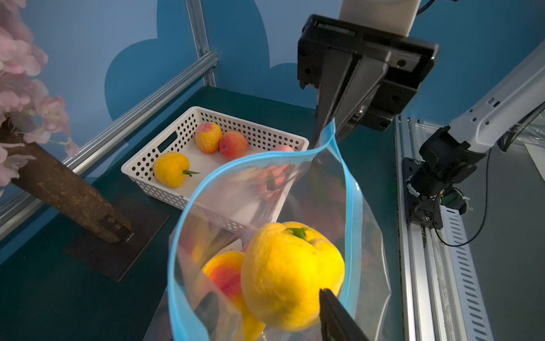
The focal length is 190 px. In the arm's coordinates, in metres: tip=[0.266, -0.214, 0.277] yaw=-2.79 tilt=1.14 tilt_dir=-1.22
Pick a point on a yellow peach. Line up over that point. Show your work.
Yellow peach: at (291, 274)
Where the gripper would land: (269, 298)
Gap right in the picture ~ 0.012 m
Gap up in the picture ~ 0.009 m
Picture right, in the arm's axes = (cos(yaw), sin(yaw)) = (cos(-2.79), sin(-2.79)) = (-0.939, -0.344)
Picture up, in the arm's axes = (-sin(yaw), cos(yaw)) = (0.344, -0.939)
Move = gap right * picture right + gap up * picture up = 0.012 * (-0.939, -0.344) + 0.009 * (0.344, -0.939) = (-0.008, -0.013) m
Goal = tip + move = (0.266, -0.214) + (-0.008, -0.013) = (0.258, -0.227) m
Length of the move = sqrt((-0.008)**2 + (-0.013)**2) = 0.015 m
Already lined up (within 0.02 m)? 0.015 < 0.02, so yes
